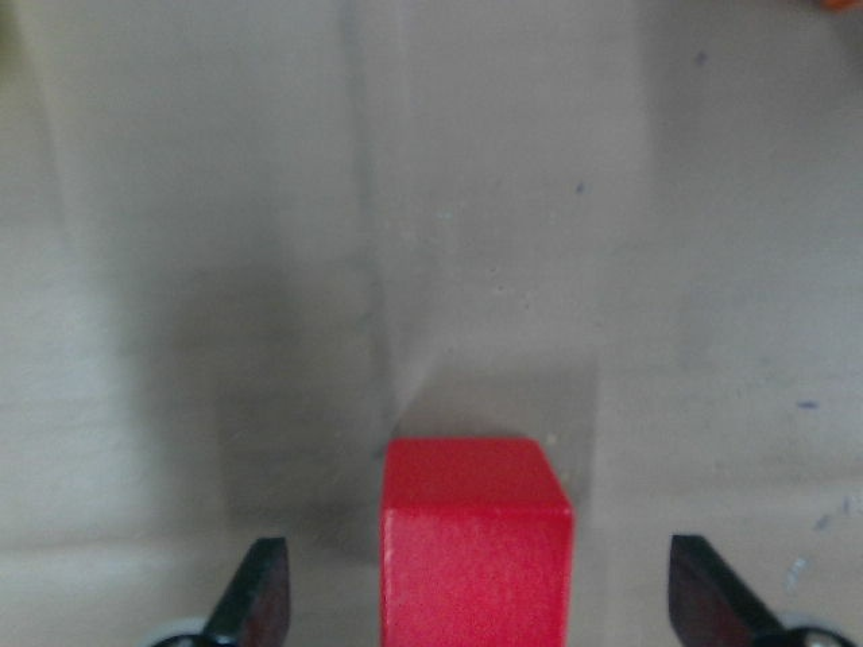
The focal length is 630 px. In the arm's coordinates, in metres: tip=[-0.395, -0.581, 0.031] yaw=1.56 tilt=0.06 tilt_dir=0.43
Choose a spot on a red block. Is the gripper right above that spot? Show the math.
Red block: at (478, 519)
Where the gripper would land: (483, 550)
Gap right in the image ≈ -0.001 m
Gap up in the image ≈ 0.010 m
Image right, in the arm's axes = (cos(yaw), sin(yaw)) = (cos(1.56), sin(1.56)) = (0.011, 1.000)
Image up, in the arm's axes = (-sin(yaw), cos(yaw)) = (-1.000, 0.011)
Move = gap right × image right + gap up × image up = -0.001 × (0.011, 1.000) + 0.010 × (-1.000, 0.011) = (-0.010, -0.001) m
Goal = tip + move = (-0.395, -0.581) + (-0.010, -0.001) = (-0.405, -0.582) m
Length of the move = √((-0.010)² + (-0.001)²) = 0.010 m
Lined up (within 0.02 m)? 0.010 < 0.02, so yes
